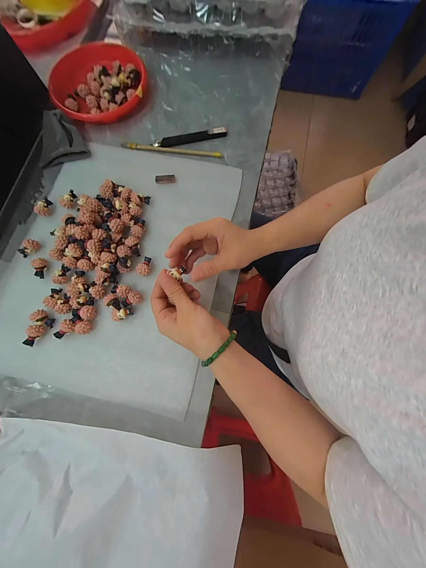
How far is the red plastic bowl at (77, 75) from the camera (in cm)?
39.3
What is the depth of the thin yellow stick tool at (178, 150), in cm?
37.5
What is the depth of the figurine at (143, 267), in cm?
32.0
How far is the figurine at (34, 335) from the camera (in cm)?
29.8
